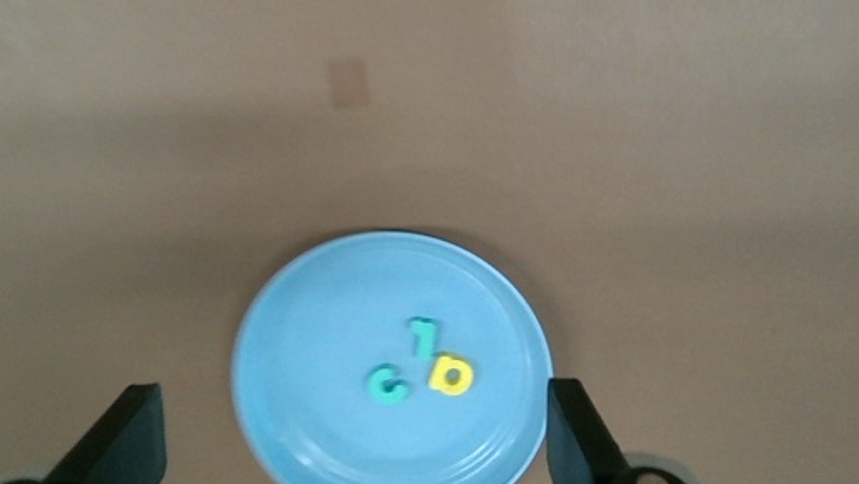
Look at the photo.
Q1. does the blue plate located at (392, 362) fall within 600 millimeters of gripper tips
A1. yep

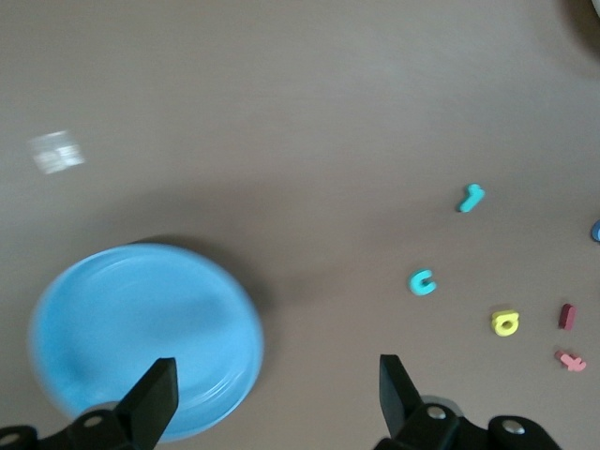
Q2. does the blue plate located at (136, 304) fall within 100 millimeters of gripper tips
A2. nope

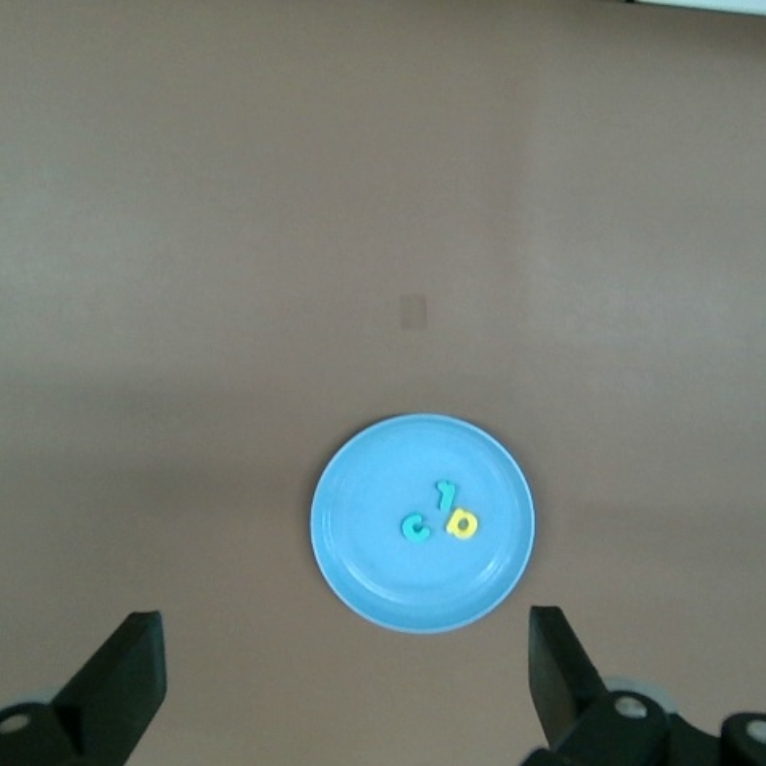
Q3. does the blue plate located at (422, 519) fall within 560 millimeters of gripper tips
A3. yep

